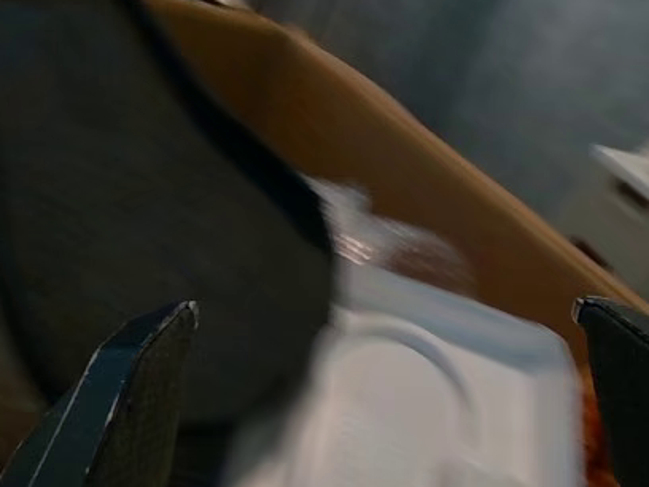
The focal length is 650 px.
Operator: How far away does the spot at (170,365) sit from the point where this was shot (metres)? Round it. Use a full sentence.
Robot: From where the picture was taken, the spot at (170,365) is about 0.08 metres away.
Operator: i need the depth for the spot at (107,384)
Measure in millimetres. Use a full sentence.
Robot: From the lens, the spot at (107,384) is about 82 millimetres away.
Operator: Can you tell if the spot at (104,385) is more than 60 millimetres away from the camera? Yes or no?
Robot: yes
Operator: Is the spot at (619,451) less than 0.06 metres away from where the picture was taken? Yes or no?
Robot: no
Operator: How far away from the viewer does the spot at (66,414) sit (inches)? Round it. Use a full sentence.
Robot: The spot at (66,414) is at a depth of 3 inches.
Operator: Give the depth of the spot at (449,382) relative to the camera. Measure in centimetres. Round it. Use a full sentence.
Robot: Relative to the camera, the spot at (449,382) sits at a depth of 24 centimetres.
